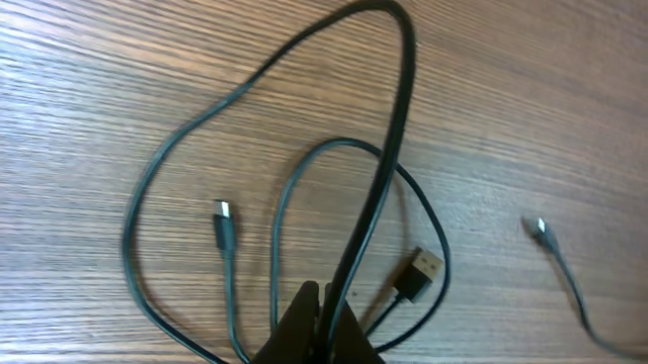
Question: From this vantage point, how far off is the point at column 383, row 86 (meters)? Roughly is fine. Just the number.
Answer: 0.17

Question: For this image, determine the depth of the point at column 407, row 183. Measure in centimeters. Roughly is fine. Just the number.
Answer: 18

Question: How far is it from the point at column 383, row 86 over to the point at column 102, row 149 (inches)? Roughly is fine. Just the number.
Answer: 5

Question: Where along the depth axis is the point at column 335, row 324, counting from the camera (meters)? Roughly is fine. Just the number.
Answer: 0.07

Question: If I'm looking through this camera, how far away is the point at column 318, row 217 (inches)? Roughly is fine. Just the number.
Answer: 7

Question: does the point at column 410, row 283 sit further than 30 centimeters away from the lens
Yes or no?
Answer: no

